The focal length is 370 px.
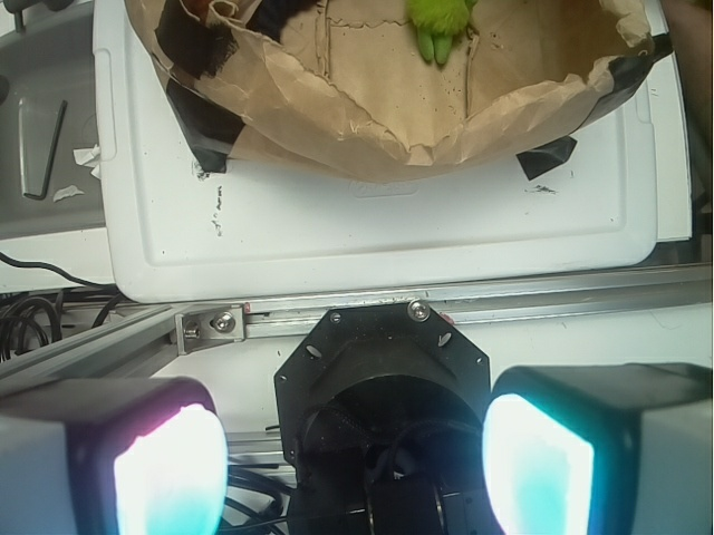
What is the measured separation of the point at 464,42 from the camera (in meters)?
0.248

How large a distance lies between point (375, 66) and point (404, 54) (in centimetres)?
2.2

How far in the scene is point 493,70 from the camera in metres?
0.247

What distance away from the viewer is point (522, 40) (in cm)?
24.1

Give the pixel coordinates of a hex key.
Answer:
(51, 148)

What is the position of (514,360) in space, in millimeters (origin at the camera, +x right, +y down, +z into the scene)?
(135, 68, 279)

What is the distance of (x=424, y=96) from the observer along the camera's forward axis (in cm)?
25.2

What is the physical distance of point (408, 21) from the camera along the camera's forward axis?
0.816 ft

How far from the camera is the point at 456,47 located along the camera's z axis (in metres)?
0.249

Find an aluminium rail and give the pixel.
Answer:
(536,295)

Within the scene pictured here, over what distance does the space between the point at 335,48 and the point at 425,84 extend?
68 millimetres

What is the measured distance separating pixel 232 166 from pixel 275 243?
0.065 metres

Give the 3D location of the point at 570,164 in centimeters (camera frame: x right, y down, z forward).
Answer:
(17.2, -8.1, 26.5)

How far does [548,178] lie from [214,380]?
0.299 metres

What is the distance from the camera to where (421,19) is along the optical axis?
23.8cm

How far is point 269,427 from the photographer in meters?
0.289
